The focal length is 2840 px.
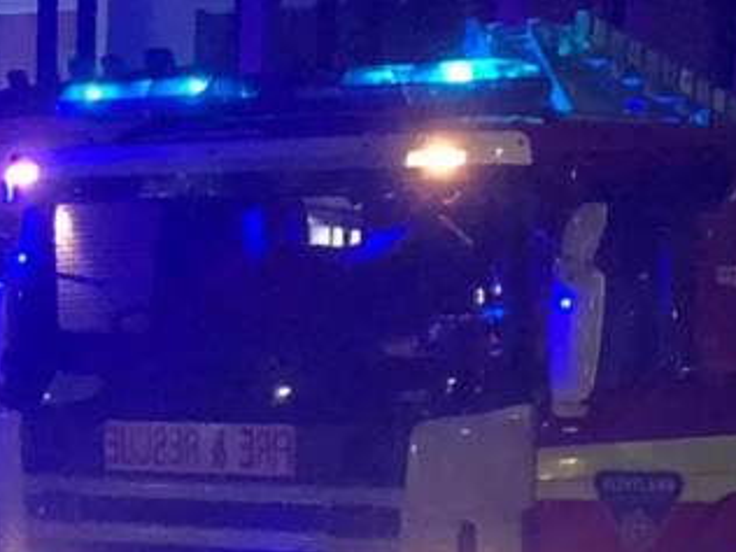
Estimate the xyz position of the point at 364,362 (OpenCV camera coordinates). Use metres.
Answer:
(-0.01, 0.28, 9.25)

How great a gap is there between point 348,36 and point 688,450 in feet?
52.1

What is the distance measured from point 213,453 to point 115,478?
1.32 feet

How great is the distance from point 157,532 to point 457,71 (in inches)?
79.2

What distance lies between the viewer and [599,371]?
909cm

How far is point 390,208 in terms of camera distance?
30.7 ft

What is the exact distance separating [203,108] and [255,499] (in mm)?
1640

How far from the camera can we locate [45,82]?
26129mm

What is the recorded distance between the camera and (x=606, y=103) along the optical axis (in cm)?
1041

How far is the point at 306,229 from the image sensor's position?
9.59 m

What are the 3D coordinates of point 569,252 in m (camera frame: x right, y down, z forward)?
(0.62, -0.07, 8.88)

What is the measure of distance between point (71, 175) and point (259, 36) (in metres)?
15.8

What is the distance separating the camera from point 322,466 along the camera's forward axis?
29.9 feet

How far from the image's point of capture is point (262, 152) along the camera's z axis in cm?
956

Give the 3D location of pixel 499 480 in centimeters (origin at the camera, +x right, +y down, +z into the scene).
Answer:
(41, 64, 896)

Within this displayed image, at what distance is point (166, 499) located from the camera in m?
9.38

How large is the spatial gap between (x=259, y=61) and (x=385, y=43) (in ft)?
38.2

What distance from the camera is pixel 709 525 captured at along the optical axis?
9411 mm
